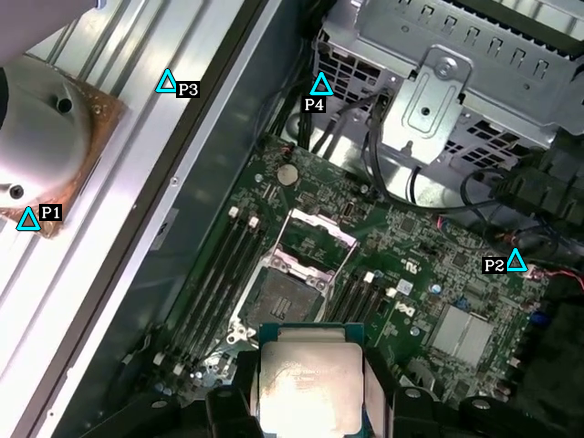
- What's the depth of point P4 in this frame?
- 34.5 cm
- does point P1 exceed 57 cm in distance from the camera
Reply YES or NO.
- NO
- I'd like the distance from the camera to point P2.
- 33.8 cm
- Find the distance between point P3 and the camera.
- 37.7 cm
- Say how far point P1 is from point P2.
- 47.4 cm
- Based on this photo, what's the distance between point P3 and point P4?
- 16.3 cm
